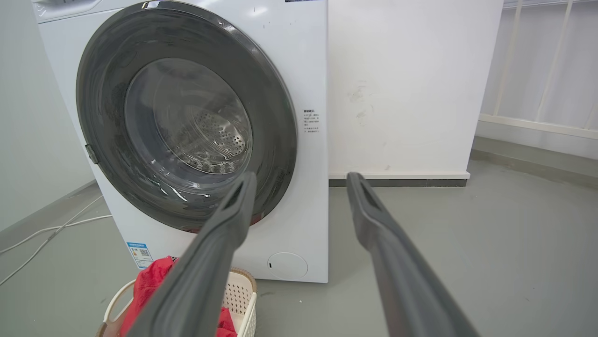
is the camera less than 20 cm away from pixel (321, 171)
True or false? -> False
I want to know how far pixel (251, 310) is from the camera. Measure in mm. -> The depth is 461 mm.
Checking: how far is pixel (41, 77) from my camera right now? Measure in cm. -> Depth: 100.9 cm.
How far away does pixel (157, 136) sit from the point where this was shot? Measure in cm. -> Depth: 57.1 cm.
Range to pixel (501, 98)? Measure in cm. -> 130.7 cm.
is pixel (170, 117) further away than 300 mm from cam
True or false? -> True
